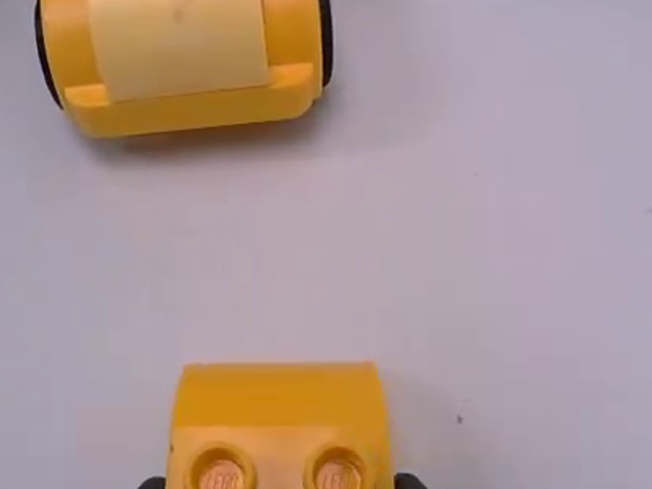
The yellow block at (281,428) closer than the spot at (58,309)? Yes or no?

yes

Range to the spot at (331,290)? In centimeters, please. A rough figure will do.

12 cm

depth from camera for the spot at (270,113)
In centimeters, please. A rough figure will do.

13 cm

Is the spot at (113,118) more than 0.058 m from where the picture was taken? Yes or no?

yes

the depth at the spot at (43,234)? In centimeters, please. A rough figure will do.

13 cm

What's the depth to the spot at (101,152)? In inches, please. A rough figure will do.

6 in

